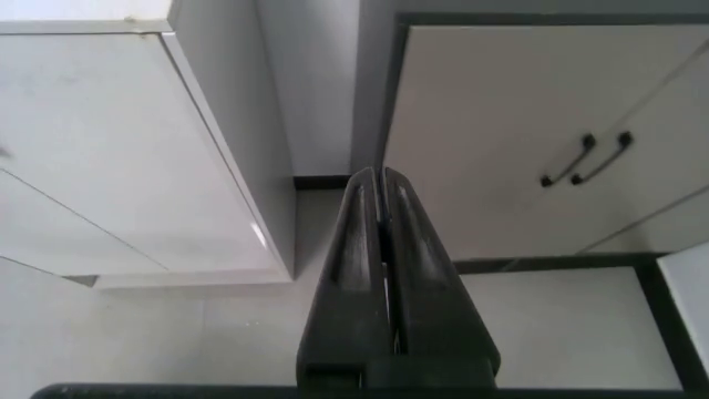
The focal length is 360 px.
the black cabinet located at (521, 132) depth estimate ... 44.5 cm
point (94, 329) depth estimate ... 105.4 cm
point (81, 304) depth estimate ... 109.0 cm
